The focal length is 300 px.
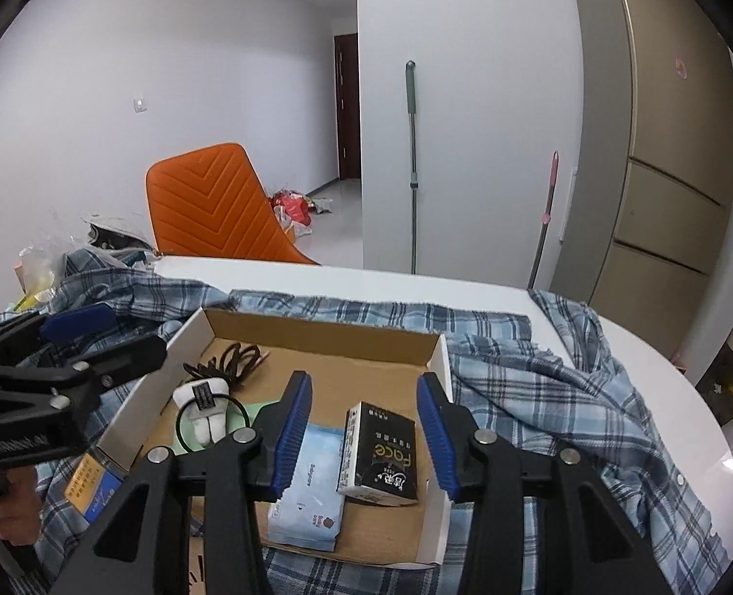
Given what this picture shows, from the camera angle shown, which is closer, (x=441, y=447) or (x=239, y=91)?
(x=441, y=447)

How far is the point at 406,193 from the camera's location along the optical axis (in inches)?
49.67

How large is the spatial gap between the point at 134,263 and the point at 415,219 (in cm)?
113.2

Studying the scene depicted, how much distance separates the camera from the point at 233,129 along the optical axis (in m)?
1.918

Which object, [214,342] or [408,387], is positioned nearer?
[408,387]

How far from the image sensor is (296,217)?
2.393 meters

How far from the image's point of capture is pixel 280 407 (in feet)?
0.298

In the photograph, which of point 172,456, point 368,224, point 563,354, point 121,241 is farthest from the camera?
point 368,224

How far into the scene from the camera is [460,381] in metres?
0.250

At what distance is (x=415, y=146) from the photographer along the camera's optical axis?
3.724 ft

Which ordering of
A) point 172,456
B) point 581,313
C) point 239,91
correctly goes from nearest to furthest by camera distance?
point 172,456
point 581,313
point 239,91

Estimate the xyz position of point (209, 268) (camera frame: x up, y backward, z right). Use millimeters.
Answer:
(49, -440, -257)

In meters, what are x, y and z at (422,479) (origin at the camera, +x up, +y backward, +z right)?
(-0.126, -0.177, 0.040)

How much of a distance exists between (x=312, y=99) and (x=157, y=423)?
362.1 centimetres

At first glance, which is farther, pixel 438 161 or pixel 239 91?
pixel 239 91

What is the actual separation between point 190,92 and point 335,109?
2.503 meters

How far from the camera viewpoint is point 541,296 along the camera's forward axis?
35.1cm

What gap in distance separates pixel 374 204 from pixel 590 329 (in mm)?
1183

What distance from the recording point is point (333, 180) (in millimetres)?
3875

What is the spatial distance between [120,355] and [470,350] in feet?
0.910

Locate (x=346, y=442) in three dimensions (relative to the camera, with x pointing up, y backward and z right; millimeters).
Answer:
(-93, -174, -12)

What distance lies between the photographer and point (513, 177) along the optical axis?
106.7cm

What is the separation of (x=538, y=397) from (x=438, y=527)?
5.56 inches
